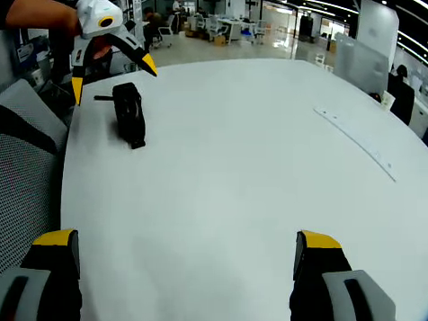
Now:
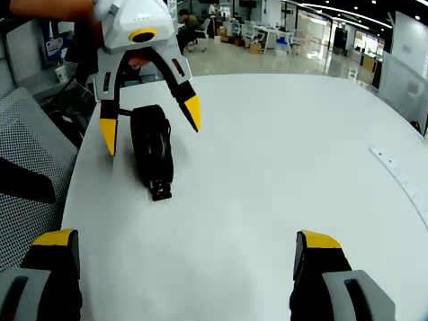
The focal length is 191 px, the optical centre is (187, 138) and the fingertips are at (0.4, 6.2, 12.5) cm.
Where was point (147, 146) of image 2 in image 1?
[125, 107]
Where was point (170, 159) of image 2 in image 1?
[142, 119]
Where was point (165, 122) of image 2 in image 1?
[137, 94]
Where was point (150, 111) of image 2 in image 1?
[126, 86]
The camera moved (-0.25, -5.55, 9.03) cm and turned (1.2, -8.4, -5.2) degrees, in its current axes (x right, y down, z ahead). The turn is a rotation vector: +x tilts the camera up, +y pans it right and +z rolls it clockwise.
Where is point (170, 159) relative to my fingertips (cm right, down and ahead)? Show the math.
In image 1: (142, 119)
Lens distortion: small
With the camera's turn undone = (142, 119) rotated by (-1.2, 8.4, 5.2) degrees = (172, 121)
Disparity in y = 121 - 159 = -38 px
Pixels from centre = 121 - 138 = -17 px
Depth = (focal length * move down - pixels from centre * move ahead) / disparity = (191 * (-5.55) - (-17) * 9.03) / (-38) = (-1060.05 - (-153.51)) / (-38) = -906.54 / (-38) = 23.9 cm
Right of the camera = (x - centre x) * depth / focal length = (170 - 187) * 23.9 / 191 = -2.1 cm
Down from the camera = (y - centre y) * depth / focal length = (159 - 138) * 23.9 / 191 = 2.6 cm
Offset = (right, down, depth) - fingertips = (-2.1, 2.6, 23.9) - (0.4, 6.2, 12.5) = (-2.5, -3.6, 11.4) cm
Between the fingers? no
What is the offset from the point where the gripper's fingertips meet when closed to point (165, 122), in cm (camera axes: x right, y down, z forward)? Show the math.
In image 1: (137, 94)
Lens distortion: too large to triangulate
Depth by eye ≈ 24.0 cm
Right of the camera = (x - centre x) * depth / focal length = (165 - 187) * 24.0 / 191 = -2.8 cm
Down from the camera = (y - centre y) * depth / focal length = (122 - 138) * 24.0 / 191 = -2.0 cm
Offset = (right, down, depth) - fingertips = (-2.8, -2.0, 24.0) - (0.4, 6.2, 12.5) = (-3.2, -8.2, 11.5) cm
Between the fingers? no
